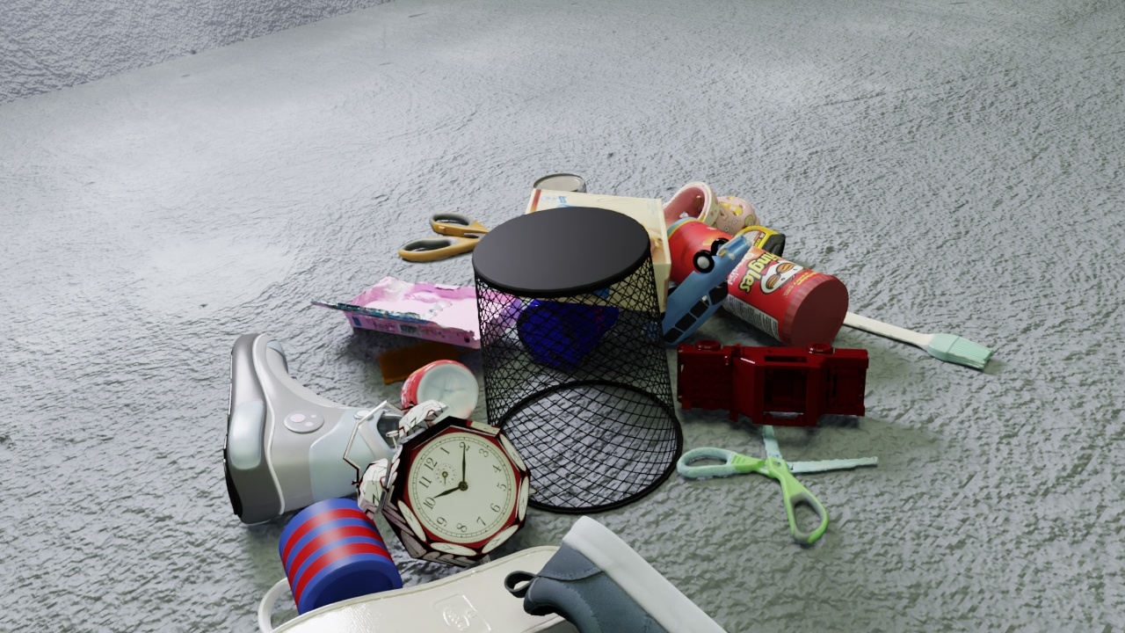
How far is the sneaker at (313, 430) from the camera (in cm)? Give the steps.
Edge pixels: (262, 334), (262, 523)
Real span parallel to the image plane ≈ 18.5 cm
Span in the image = 523 - 334 = 189 px
Focal length ≈ 810 px
Depth = focal length · real span / span in the image = 810 · 18.5 / 189 = 79.3 cm
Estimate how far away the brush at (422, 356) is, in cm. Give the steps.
Edge pixels: (381, 375), (467, 350)
Real span parallel to the image plane ≈ 10.0 cm
Span in the image = √((467 - 381)² + (375 - 350)²) = 90 px
Depth = focal length · real span / span in the image = 810 · 10.0 / 90 = 90.0 cm
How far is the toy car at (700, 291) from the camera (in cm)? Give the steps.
Edge pixels: (738, 236), (667, 344)
Real span parallel to the image plane ≈ 13.5 cm
Span in the image = √((738 - 667)² + (344 - 236)²) = 129 px
Depth = focal length · real span / span in the image = 810 · 13.5 / 129 = 84.8 cm
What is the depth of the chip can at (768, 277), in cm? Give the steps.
Edge pixels: (669, 250), (843, 322)
Real span parallel to the image plane ≈ 20.8 cm
Span in the image = √((843 - 669)² + (322 - 250)²) = 188 px
Depth = focal length · real span / span in the image = 810 · 20.8 / 188 = 89.6 cm
